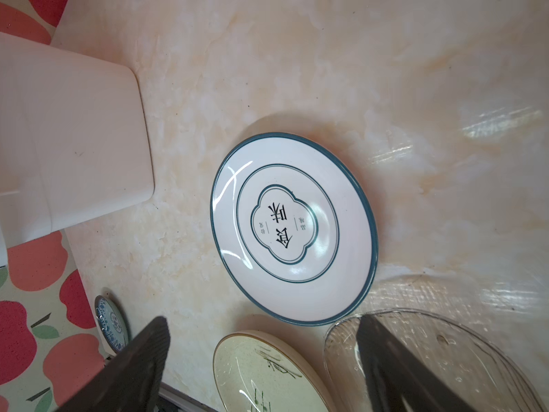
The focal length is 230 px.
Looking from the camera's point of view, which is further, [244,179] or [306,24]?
[244,179]

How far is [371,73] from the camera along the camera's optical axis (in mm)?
169

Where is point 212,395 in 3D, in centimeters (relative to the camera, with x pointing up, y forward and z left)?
(-30.6, 40.5, 10.9)

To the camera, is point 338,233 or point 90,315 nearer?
point 338,233

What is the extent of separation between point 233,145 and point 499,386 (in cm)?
28.5

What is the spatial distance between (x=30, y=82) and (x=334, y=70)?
289 mm

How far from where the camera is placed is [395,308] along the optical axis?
8.01 inches

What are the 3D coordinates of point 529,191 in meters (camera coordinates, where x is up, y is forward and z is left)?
(0.008, 0.145, -0.151)

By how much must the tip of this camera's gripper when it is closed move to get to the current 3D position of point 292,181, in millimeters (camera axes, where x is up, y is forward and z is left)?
(69, 123, -23)

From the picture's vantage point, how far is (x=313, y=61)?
187 mm

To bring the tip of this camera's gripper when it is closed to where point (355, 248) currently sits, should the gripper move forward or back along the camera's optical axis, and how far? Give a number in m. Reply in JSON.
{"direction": "forward", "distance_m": 0.101}

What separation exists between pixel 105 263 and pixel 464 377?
0.648 meters

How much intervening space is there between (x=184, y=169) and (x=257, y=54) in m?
0.165

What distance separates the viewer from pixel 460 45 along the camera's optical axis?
14.3cm

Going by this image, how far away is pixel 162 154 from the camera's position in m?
0.320

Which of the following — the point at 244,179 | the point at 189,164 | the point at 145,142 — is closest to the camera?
the point at 244,179

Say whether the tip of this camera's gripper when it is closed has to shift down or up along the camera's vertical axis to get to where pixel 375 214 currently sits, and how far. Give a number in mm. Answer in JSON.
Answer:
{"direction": "up", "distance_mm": 41}

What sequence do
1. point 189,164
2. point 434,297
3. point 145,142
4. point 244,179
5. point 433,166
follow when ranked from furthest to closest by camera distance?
1. point 145,142
2. point 189,164
3. point 244,179
4. point 434,297
5. point 433,166

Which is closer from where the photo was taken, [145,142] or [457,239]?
[457,239]

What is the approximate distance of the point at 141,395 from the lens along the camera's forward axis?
0.256 feet

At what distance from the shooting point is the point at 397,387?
2.90 inches

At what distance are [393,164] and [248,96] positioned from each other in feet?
0.478

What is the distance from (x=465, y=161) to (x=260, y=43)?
185mm

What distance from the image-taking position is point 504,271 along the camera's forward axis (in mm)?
160

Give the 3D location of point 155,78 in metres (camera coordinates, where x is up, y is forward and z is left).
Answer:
(0.159, 0.290, 0.157)

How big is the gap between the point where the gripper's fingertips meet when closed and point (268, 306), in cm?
17.4

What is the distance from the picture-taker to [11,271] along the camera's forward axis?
59.1cm
